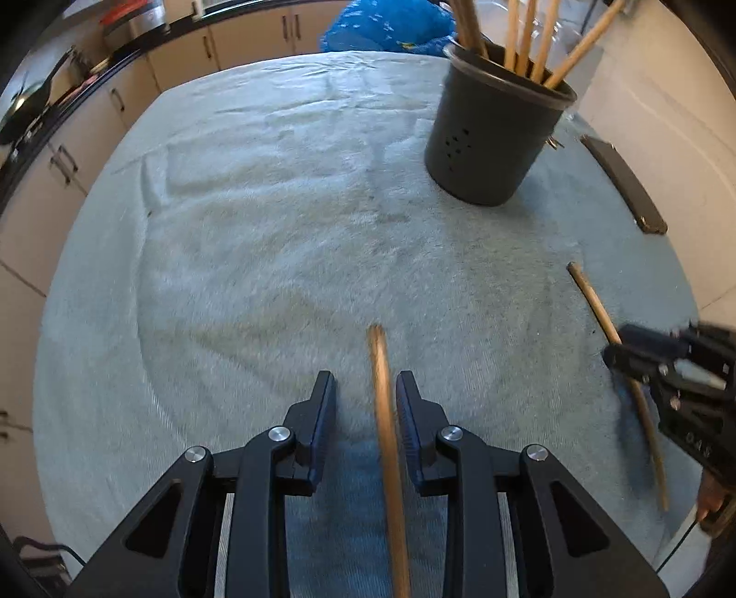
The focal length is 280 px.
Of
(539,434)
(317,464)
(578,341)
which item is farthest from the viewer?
(578,341)

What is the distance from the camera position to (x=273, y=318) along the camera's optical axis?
139mm

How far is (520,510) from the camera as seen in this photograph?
2.16 inches

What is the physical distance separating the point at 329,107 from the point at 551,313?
10.14 inches

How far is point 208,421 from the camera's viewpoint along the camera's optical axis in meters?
0.116

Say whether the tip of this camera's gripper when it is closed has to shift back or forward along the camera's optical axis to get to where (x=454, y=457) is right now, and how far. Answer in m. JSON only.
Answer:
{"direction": "back", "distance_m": 0.060}

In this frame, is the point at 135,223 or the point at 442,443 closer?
the point at 442,443

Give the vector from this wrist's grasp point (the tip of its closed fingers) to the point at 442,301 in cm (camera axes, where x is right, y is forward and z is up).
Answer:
(4.1, 1.7, 3.8)

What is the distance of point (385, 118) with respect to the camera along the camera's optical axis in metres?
0.215

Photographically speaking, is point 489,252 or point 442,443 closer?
point 442,443

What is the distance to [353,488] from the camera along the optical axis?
109 mm

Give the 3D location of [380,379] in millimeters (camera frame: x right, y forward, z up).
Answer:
(6, 128, -33)

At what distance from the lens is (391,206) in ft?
0.561

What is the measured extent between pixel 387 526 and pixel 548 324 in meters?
0.143

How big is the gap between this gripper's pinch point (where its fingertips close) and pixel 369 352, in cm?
1.4

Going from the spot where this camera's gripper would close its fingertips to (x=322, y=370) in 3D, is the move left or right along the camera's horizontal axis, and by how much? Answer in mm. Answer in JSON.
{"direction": "left", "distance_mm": 21}

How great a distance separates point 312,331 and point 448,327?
69 mm

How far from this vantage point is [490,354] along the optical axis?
0.137 m

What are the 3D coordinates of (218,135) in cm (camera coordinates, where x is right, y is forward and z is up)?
(-13.9, 20.3, 16.0)

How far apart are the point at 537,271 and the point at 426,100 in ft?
0.717

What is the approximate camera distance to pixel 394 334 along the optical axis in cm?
13.9

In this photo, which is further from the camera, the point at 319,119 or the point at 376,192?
the point at 319,119

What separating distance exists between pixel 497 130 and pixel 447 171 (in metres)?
0.051

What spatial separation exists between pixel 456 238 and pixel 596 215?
169 millimetres

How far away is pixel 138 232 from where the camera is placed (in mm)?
158

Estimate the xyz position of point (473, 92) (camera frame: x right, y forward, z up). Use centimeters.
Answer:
(5.7, 11.0, 11.4)

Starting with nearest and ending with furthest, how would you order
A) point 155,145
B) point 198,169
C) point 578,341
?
1. point 578,341
2. point 198,169
3. point 155,145
